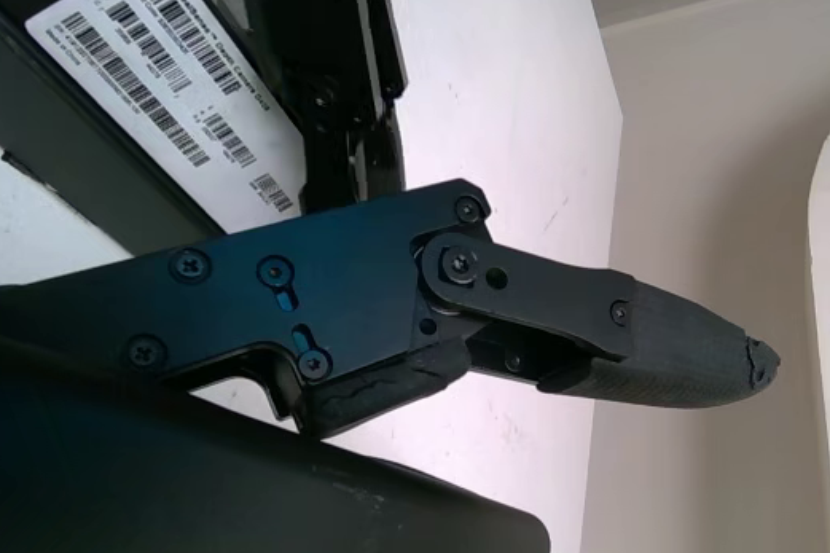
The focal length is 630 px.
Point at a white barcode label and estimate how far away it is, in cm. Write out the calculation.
Location: (150, 50)
Edges: (135, 142), (236, 45)
Size in pixels = √((236 − 135)² + (142 − 45)²) = 140 px
True size ≈ 3.7 cm
Distance = focal length × true size ÷ size in pixels = 630 × 3.7 ÷ 140 = 16.6 cm
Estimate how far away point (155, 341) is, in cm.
7.2
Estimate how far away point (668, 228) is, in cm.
80.9
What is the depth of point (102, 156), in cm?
16.7
